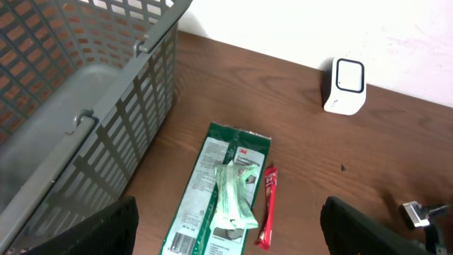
[request] If I crop the image to keep only what lies right of the gripper, will the slim red sachet @ [263, 241] still be in the crop?
[reply] Yes
[request] Moving your eyes upward from the bottom of the picture, which do you hit first: the pale green pouch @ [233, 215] or the green packet @ [238, 145]?
[reply] The pale green pouch
[request] Answer false or true: in the wrist camera view, the gripper is to the left of the slim red sachet @ [263, 241].
[reply] True
[request] Suppose the wrist-camera picture is spun 180 degrees. Of the green packet @ [238, 145] or the pale green pouch, which ends up closer to the image's bottom?
[reply] The green packet
